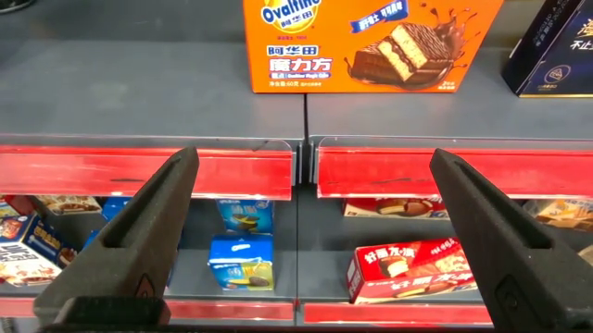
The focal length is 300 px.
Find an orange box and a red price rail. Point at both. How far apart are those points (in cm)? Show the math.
Orange box: pixel (330, 45), depth ≈ 23.3 cm
Red price rail: pixel (244, 174), depth ≈ 24.1 cm
Offset in the image plane ≈ 12.1 cm
Depth offset = 24.1 − 23.3 = 0.8 cm
Straight-line distance = √(offset in the image plane² + depth offset²) = √(12.1² + 0.8²) = 12.1 cm
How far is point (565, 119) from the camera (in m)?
0.248
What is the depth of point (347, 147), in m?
0.237
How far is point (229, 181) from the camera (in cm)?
24.4
